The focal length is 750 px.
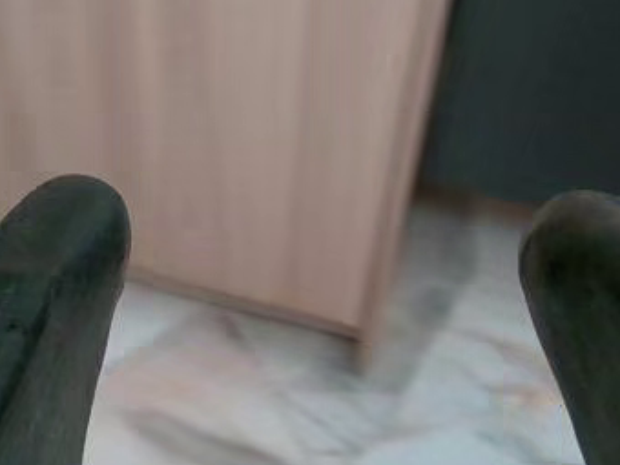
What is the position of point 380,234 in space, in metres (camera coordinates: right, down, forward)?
(0.079, 0.002, 0.851)

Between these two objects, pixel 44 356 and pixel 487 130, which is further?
pixel 487 130

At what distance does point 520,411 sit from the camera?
996mm

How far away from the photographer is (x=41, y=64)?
813 millimetres

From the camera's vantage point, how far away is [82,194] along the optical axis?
0.314ft

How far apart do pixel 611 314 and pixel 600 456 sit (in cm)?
1.9

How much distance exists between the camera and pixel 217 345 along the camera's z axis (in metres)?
1.025

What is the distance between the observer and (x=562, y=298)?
94mm

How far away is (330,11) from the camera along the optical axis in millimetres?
687

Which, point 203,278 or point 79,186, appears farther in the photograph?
point 203,278

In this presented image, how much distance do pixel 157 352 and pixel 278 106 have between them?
0.412 meters

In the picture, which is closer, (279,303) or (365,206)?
(365,206)

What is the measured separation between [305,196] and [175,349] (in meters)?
0.317

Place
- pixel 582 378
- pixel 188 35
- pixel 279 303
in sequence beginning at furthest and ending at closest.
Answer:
pixel 279 303, pixel 188 35, pixel 582 378

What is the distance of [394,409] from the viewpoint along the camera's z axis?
3.204 feet

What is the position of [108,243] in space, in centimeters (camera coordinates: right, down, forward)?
(-2.6, 0.1, 9.5)

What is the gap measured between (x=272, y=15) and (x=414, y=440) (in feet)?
1.818

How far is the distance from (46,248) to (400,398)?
0.950 m

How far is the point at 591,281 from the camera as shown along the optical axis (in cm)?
8.6

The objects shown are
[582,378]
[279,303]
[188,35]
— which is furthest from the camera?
[279,303]

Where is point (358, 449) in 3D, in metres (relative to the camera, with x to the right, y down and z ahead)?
(0.058, 0.267, 0.927)

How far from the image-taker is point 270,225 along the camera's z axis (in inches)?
34.74

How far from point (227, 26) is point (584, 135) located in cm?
45.1
